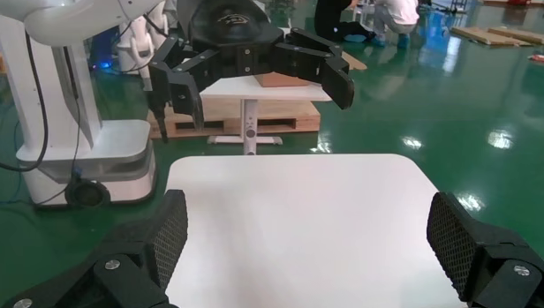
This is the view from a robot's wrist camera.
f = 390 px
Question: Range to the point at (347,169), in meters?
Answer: Roughly 0.84 m

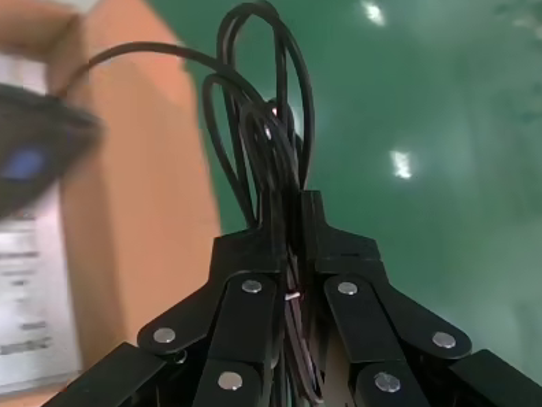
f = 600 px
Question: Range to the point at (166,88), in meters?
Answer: Roughly 0.44 m

